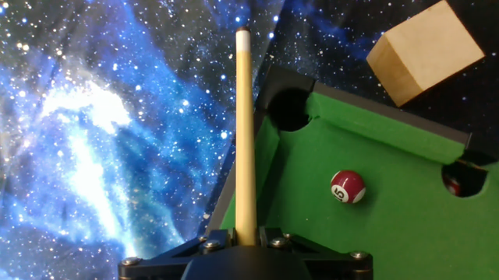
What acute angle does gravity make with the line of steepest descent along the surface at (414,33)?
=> 89 degrees.
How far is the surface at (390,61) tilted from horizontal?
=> 90 degrees.
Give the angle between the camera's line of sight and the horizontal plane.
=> 81 degrees.
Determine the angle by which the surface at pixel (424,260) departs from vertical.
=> 89 degrees.
